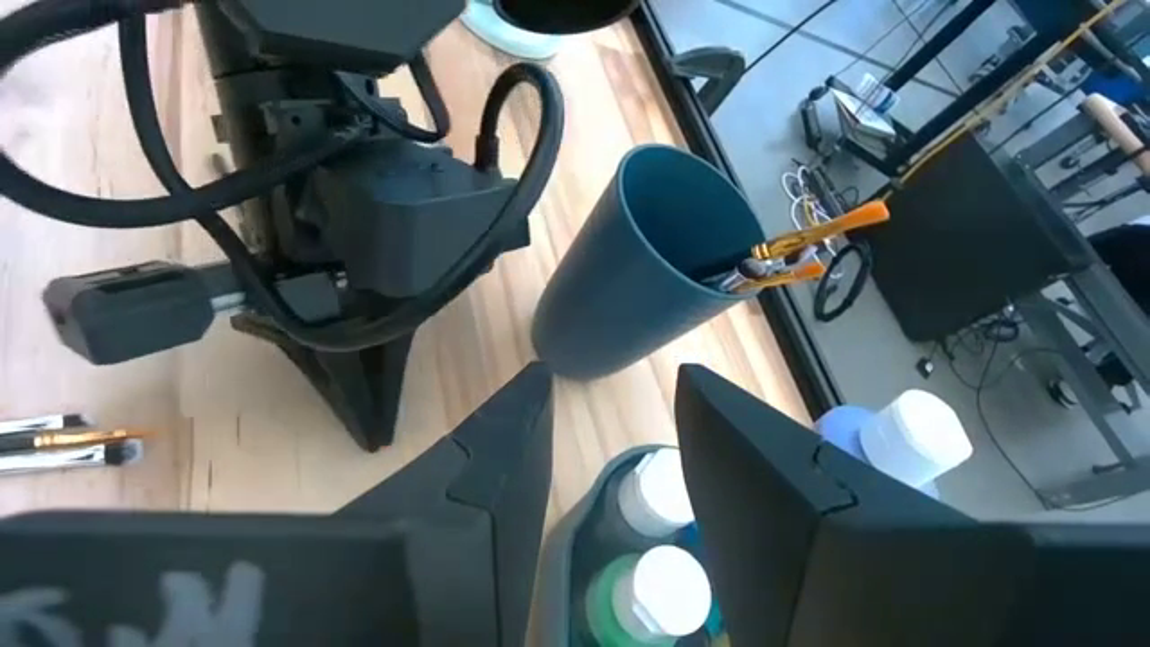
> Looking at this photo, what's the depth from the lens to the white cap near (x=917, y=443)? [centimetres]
Depth: 19.1 centimetres.
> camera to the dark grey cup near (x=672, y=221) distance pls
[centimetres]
Approximately 30.6 centimetres.
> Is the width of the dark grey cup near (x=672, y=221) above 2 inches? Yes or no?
yes
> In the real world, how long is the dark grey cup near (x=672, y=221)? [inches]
Around 4.9 inches long.
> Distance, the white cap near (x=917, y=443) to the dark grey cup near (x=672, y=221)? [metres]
roughly 0.160 metres
